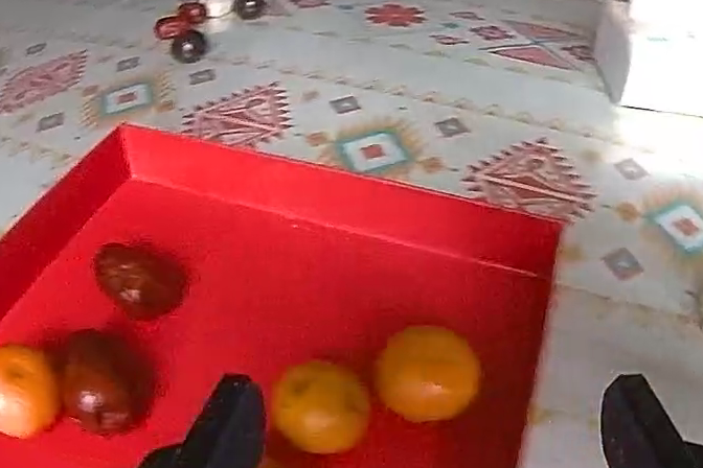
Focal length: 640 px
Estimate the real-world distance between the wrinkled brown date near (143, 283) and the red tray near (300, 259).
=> About 76 mm.
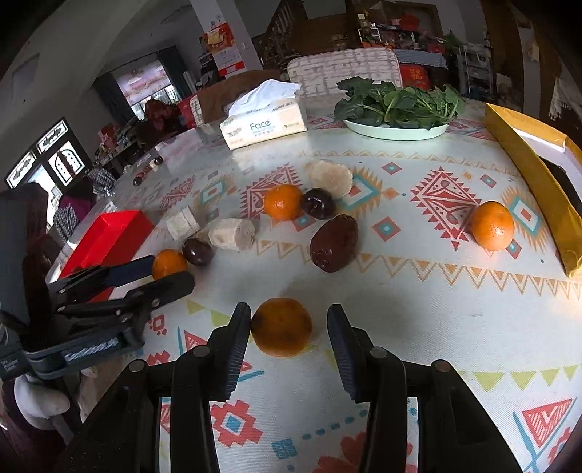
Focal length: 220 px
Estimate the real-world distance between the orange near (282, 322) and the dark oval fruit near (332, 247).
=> About 57 mm.
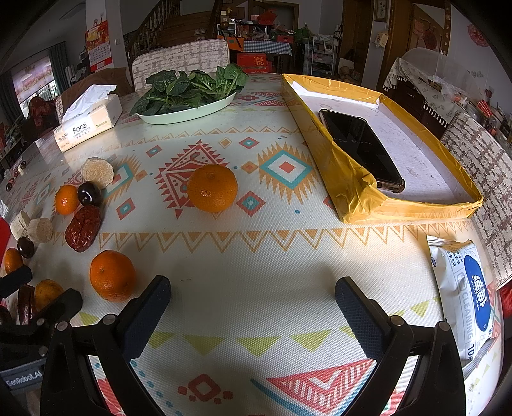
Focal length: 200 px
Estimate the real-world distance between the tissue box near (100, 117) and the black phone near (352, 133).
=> About 409 mm.
